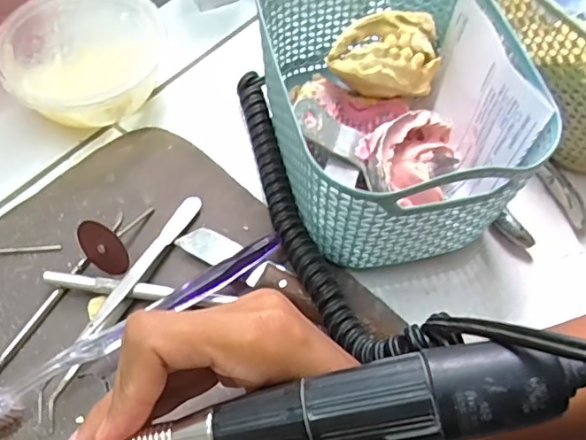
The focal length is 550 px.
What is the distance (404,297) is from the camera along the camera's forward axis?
0.303m

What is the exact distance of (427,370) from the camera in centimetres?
16.1

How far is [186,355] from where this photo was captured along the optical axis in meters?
0.173

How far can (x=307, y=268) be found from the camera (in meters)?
0.278

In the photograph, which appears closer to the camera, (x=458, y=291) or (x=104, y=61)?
(x=458, y=291)

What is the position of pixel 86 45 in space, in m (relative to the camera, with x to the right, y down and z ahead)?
(-0.127, -0.103, 0.346)

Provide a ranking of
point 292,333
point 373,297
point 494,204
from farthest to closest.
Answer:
point 373,297, point 494,204, point 292,333

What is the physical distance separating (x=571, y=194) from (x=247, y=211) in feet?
0.619

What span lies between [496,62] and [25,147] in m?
0.282

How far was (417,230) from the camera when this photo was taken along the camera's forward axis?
27.1cm

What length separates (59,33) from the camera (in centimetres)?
34.8

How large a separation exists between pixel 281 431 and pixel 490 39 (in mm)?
234

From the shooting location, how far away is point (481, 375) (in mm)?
156

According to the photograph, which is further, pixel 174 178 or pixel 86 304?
pixel 174 178

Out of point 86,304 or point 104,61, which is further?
point 104,61

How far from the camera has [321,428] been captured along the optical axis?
0.159 metres

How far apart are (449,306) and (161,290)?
0.157 meters

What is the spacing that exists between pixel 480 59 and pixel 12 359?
0.959 ft

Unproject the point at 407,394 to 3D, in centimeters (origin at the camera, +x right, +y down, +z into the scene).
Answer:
(3.4, 5.2, 15.8)

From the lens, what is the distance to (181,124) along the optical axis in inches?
18.09

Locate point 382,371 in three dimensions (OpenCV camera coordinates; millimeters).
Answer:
(27, 47, 165)

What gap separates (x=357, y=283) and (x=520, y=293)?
90 millimetres

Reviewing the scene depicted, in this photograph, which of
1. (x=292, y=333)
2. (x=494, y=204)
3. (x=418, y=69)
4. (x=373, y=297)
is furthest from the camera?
(x=418, y=69)
